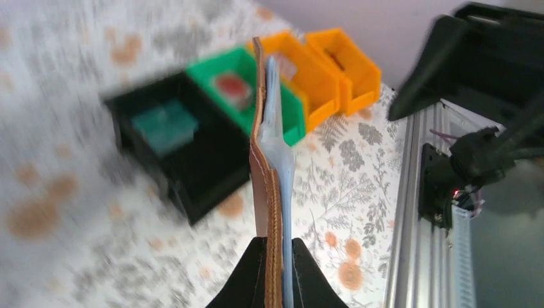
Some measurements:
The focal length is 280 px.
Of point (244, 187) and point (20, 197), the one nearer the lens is point (20, 197).
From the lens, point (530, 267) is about fifty-five centimetres away.
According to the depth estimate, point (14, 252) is twenty-eight centimetres from the camera.
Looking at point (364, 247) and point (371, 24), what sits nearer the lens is point (364, 247).
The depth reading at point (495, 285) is forty-nine centimetres.
